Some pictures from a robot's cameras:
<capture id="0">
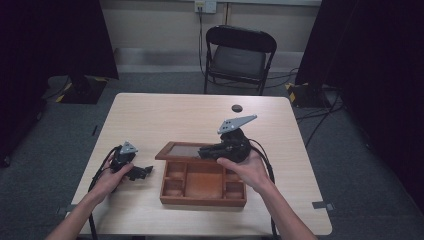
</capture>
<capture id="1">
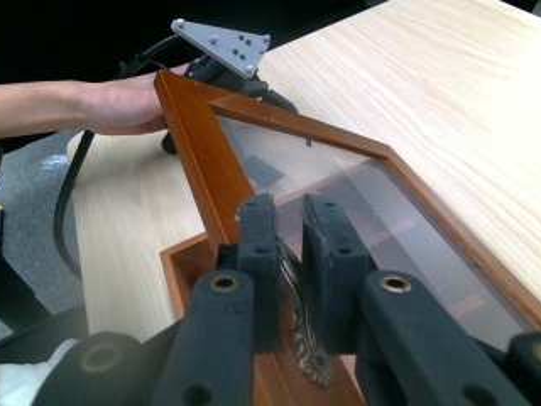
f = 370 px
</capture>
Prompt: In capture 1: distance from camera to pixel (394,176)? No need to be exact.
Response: Close to 32 cm.

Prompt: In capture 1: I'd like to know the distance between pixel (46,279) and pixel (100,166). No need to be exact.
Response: Just about 95 cm.

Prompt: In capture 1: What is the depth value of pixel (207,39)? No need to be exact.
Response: It's roughly 28 cm from the lens.

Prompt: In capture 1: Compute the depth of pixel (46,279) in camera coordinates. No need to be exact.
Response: Somewhere near 116 cm.

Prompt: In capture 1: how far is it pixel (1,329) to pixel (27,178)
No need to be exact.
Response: Approximately 67 cm.

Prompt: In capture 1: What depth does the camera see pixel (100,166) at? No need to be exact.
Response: 43 cm, roughly.

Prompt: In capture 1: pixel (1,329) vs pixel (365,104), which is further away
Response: Pixel (1,329), I'd say.

